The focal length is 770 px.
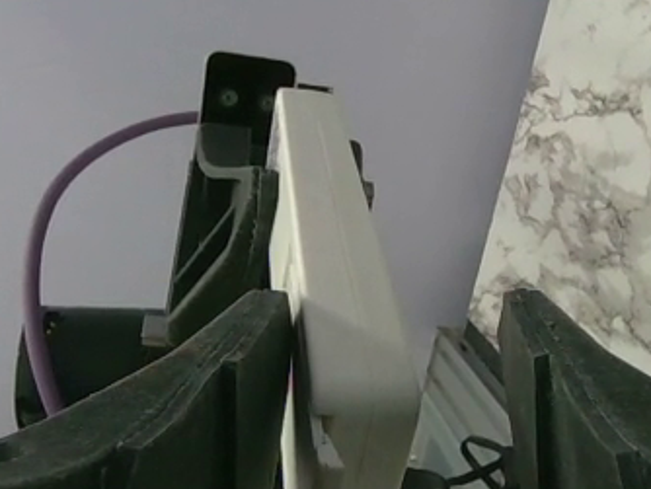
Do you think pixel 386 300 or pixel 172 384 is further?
pixel 386 300

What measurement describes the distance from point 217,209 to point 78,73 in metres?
0.405

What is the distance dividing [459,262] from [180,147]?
0.940 feet

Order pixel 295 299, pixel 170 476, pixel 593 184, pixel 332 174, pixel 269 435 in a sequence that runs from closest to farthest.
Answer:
pixel 170 476
pixel 269 435
pixel 295 299
pixel 332 174
pixel 593 184

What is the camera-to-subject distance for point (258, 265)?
0.764 feet

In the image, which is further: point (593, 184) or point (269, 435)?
point (593, 184)

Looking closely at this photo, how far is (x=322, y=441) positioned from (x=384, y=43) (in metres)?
0.585

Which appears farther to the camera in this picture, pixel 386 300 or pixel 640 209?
pixel 640 209

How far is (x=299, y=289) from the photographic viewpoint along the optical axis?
0.156 meters

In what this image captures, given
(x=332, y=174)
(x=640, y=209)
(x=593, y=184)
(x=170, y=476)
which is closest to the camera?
(x=170, y=476)

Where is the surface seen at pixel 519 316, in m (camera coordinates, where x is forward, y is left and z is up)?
(0.122, -0.032, -0.012)

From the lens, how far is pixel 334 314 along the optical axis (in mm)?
146

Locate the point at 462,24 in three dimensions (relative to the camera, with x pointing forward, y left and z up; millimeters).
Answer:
(679, -125, 200)

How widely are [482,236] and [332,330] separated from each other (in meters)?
0.627

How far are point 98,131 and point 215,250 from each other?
43.9 cm

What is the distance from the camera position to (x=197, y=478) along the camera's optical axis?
0.307 feet

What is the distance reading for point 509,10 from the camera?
67.9 cm

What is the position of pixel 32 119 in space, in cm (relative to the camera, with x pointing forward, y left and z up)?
(65.1, 23.6, 10.2)

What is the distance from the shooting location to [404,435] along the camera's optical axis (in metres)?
0.133

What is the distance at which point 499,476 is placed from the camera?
1.934ft

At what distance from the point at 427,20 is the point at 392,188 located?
15.7 centimetres

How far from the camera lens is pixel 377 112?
27.32 inches

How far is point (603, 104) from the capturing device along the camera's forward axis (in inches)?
21.01
